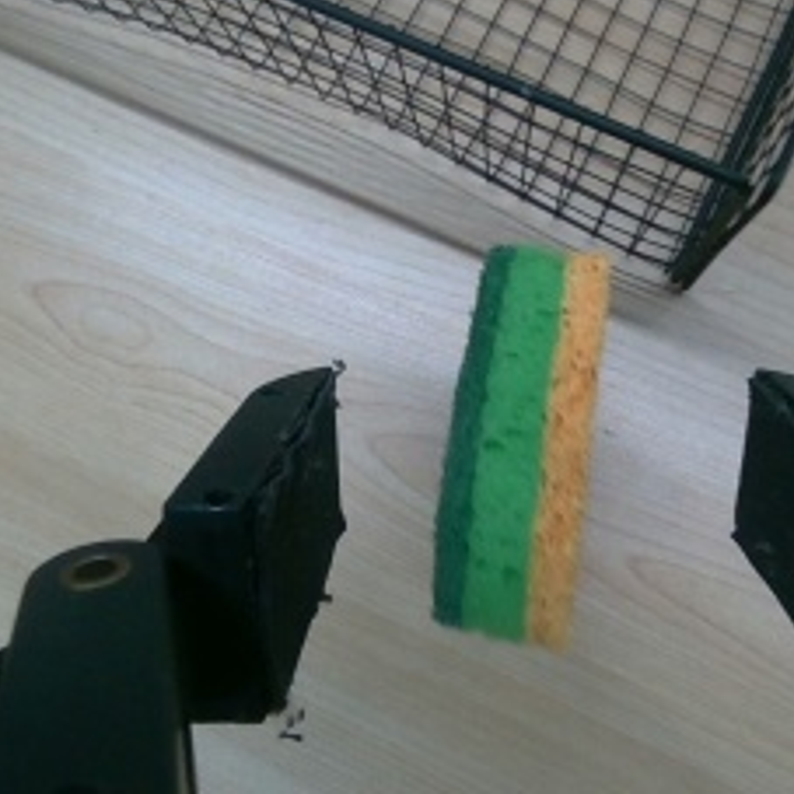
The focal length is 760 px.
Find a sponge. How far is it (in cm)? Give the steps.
Position in the image: (519, 442)
Endpoints: (495, 634), (544, 249)
Size in the image = sqrt((544 - 495)^2 + (634 - 249)^2) = 388 px
Actual size: about 7.7 cm
Depth = focal length * actual size / size in the image = 760 * 7.7 / 388 = 15.1 cm
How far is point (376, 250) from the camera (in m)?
0.26
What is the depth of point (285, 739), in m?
0.23
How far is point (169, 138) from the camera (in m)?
0.27
